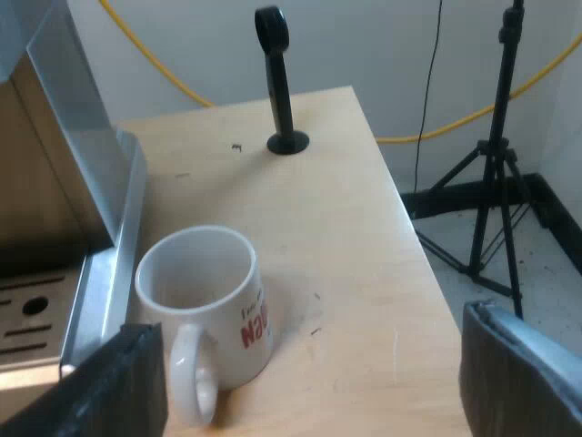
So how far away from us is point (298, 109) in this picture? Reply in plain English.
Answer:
It's roughly 717 millimeters from the lens.
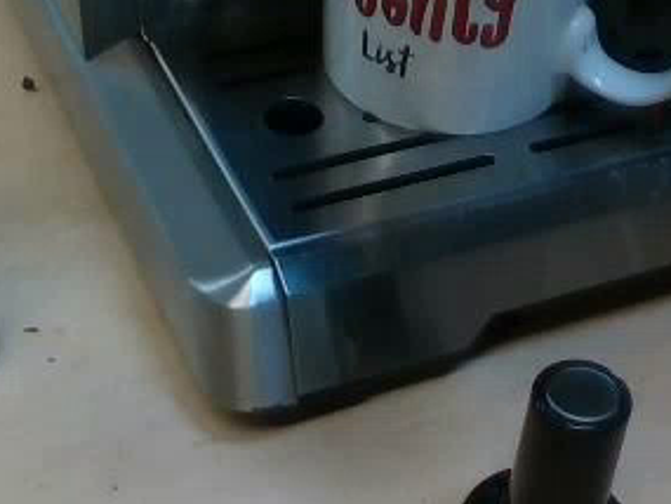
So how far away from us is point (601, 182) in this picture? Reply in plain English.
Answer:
It's roughly 429 millimeters from the lens.
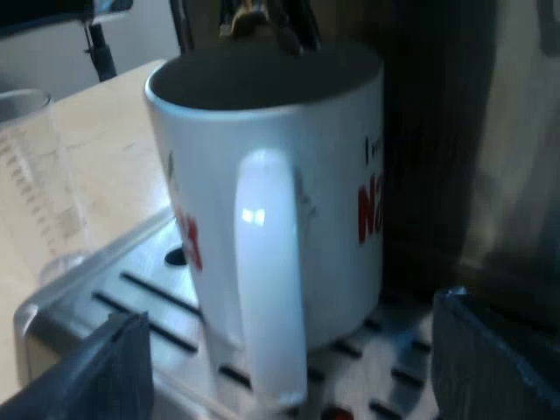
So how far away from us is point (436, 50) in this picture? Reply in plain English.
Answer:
It's roughly 185 millimeters from the lens.
